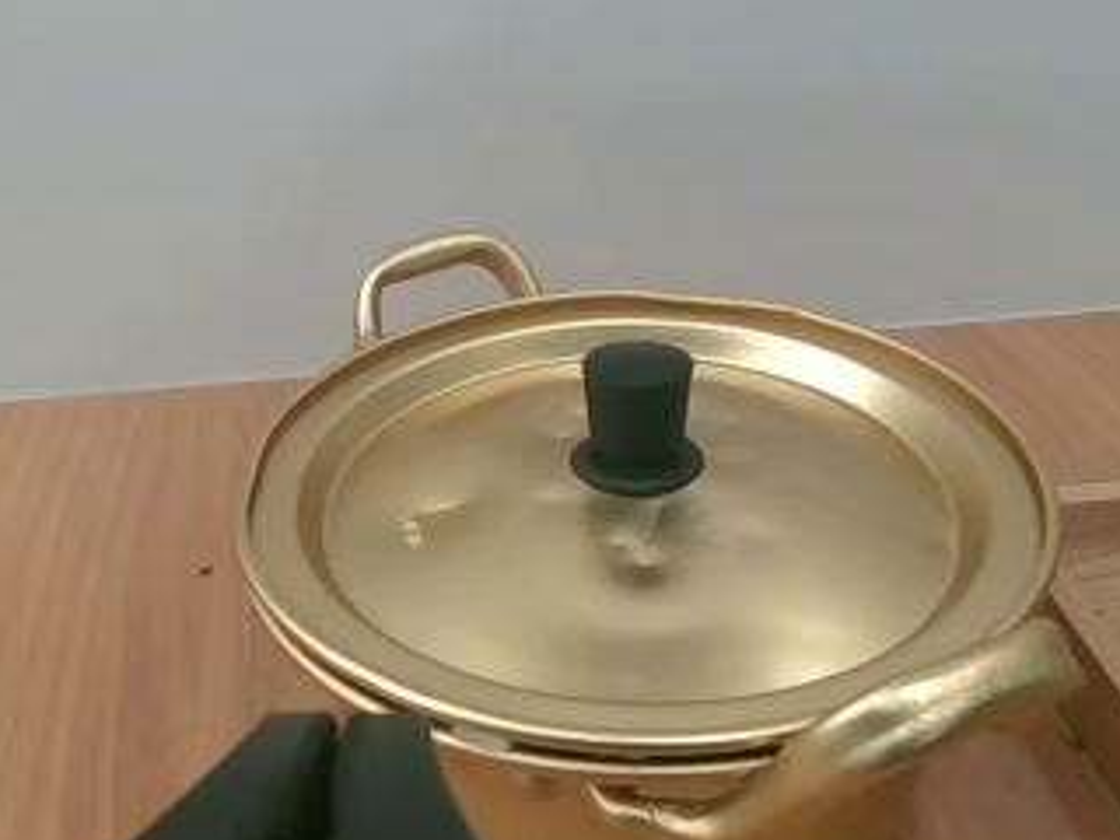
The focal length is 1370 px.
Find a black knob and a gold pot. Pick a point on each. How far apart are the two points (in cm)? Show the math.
Black knob: pixel (631, 453), depth ≈ 27.7 cm
Gold pot: pixel (694, 561), depth ≈ 26.1 cm
Difference across the image ≈ 2.3 cm
Depth difference = 27.7 - 26.1 = 1.6 cm
Straight-line distance = √(difference across the image² + depth difference²) = √(2.3² + 1.6²) = 2.8 cm
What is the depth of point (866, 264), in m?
0.495
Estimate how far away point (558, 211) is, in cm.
47.3
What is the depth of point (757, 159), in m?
0.470
